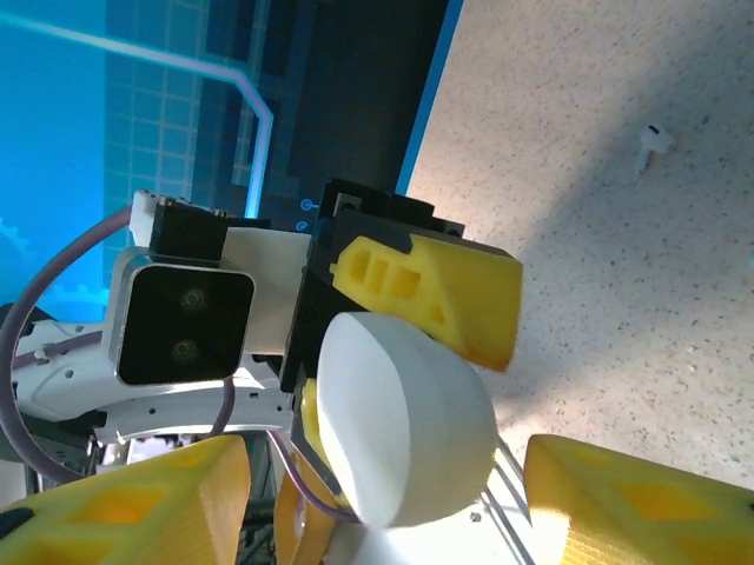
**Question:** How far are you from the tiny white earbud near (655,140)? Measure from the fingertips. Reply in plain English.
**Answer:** The gap between the jaw tips and the tiny white earbud near (655,140) is about 30.3 cm.

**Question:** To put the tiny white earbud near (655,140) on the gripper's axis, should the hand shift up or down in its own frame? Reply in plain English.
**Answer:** To aim directly at the tiny white earbud near (655,140), the end effector must shift, in its own frame, up.

